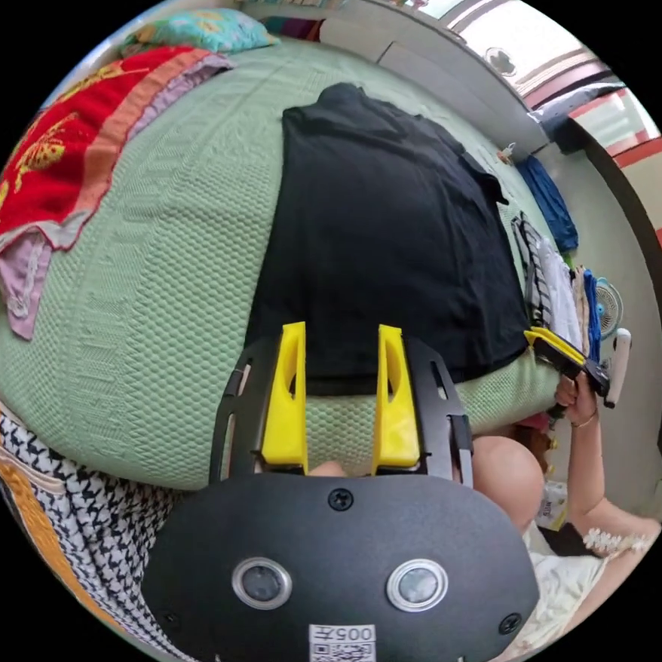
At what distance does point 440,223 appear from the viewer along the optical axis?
0.928 ft

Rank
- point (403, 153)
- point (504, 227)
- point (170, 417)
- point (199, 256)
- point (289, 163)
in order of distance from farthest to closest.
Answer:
point (504, 227) > point (403, 153) > point (289, 163) > point (199, 256) > point (170, 417)

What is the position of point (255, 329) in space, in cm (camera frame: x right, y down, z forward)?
(-6.5, -0.2, 17.9)

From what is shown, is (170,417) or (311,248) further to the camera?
(311,248)

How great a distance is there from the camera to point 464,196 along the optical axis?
33.7cm

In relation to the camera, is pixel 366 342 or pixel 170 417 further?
pixel 366 342

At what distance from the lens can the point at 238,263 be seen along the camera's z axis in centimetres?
18.1

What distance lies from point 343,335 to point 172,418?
0.171 m

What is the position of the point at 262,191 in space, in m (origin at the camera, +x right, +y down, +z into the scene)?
(-0.074, -0.148, 0.193)

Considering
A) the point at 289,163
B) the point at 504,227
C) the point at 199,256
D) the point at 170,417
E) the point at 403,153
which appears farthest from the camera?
the point at 504,227

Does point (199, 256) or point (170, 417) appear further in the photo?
point (199, 256)

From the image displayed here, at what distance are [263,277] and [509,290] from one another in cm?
46.1

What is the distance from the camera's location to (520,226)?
424 millimetres

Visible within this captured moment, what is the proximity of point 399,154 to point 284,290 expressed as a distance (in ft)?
1.068

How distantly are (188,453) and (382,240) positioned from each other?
29.5 cm

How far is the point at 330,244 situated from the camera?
0.675 feet

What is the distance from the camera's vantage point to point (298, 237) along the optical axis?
0.196 metres

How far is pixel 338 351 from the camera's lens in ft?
0.639

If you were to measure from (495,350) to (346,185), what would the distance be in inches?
13.40

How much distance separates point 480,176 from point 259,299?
616 mm

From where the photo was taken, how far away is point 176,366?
0.488ft

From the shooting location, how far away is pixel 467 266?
29.5cm

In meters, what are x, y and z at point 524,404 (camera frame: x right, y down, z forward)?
(0.422, 0.158, 0.325)
